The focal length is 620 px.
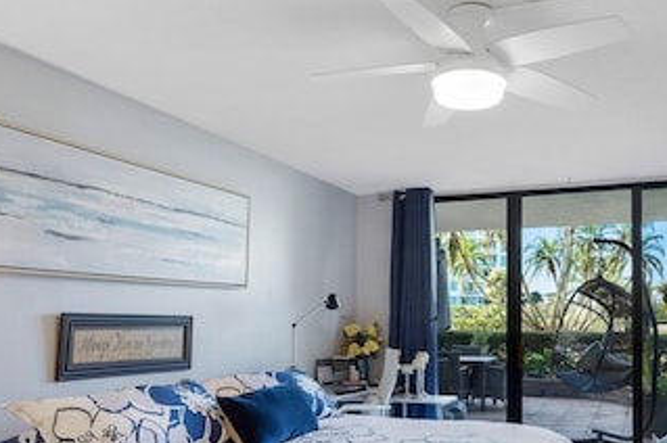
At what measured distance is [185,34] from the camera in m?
2.67

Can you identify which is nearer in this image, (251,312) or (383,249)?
(251,312)

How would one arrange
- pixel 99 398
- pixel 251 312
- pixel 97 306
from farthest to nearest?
pixel 251 312, pixel 97 306, pixel 99 398

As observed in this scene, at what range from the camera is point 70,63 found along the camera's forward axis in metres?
3.03

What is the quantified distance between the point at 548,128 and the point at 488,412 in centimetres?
266

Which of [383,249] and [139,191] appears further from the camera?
[383,249]

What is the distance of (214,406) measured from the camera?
9.77ft

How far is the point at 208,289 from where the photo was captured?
12.6ft

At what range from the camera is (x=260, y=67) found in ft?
9.64

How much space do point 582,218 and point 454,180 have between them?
1.10 m

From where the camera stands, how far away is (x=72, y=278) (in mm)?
3046

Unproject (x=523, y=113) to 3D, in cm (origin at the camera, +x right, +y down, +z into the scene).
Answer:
(104, -58, 334)

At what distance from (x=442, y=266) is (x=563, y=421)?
168 cm

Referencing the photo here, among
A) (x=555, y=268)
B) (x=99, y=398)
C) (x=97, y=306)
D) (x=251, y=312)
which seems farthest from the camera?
(x=555, y=268)

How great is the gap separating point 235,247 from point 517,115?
6.23 feet

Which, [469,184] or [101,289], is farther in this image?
[469,184]

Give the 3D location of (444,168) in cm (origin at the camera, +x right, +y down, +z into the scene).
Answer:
(83, -38, 459)

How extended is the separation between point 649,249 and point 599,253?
1.26 feet

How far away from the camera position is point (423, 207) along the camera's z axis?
5209 millimetres

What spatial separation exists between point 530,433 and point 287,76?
2136 millimetres

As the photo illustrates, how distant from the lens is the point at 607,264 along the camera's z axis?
4734mm

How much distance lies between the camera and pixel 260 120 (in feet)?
12.0

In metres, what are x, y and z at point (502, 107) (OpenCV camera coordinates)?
(0.91, -0.60, 3.28)
